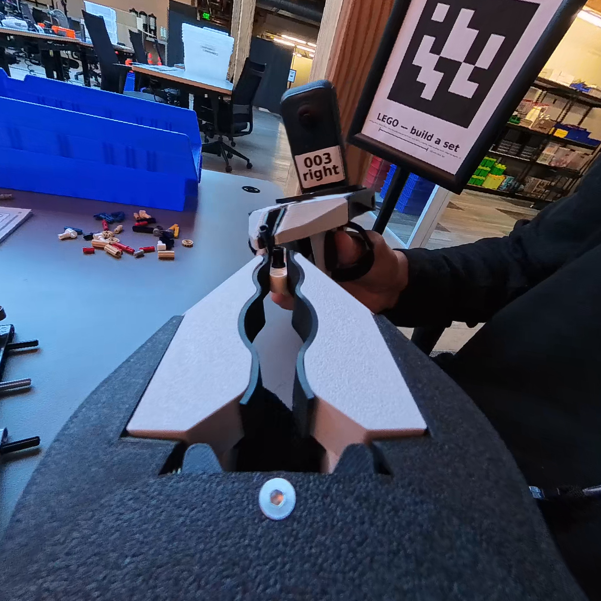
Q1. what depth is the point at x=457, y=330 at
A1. around 1.531 m

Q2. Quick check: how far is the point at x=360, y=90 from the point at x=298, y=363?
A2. around 0.791 m

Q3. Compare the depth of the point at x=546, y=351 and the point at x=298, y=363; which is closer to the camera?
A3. the point at x=298, y=363

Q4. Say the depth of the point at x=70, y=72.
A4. around 4.170 m

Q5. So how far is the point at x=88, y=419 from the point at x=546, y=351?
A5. around 0.298 m

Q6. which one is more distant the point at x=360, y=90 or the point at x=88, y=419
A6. the point at x=360, y=90

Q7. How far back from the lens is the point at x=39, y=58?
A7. around 3.625 m

